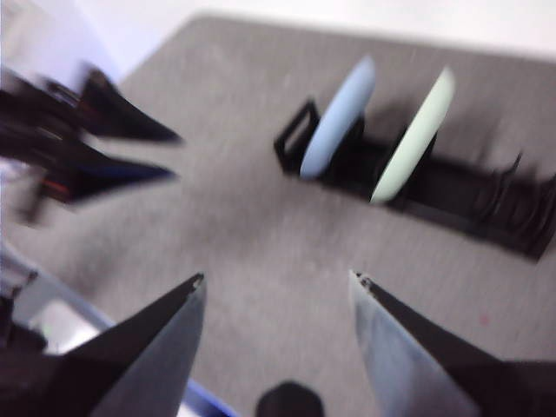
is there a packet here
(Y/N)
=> N
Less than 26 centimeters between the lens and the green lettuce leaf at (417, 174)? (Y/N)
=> The camera can't see the green lettuce leaf from here.
